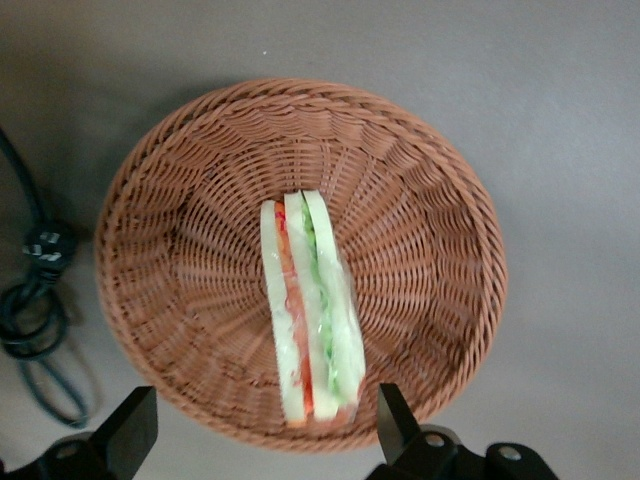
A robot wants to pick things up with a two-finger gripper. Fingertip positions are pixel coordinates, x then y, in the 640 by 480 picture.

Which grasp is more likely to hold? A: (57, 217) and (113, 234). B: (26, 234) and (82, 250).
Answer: B

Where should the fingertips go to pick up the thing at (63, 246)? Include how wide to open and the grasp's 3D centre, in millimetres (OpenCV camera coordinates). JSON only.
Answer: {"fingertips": [[18, 229], [89, 253]], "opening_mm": 61, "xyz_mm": [-224, -3, 321]}

